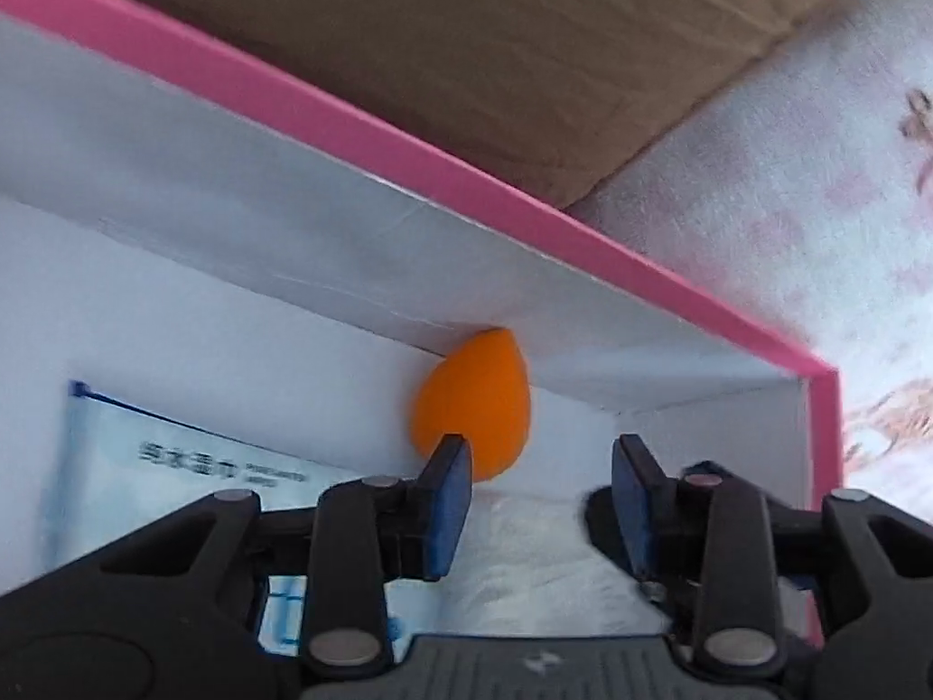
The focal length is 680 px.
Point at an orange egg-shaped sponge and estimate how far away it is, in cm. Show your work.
Position in the image: (474, 395)
Endpoints: (428, 376), (529, 422)
Size in pixels = sqrt((529 - 428)^2 + (422 - 376)^2) = 111 px
Physical size ≈ 3.6 cm
Depth = focal length * physical size / size in pixels = 680 * 3.6 / 111 = 22.1 cm
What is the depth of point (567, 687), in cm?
5.5
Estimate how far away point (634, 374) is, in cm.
24.0
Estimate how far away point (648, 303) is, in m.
0.182
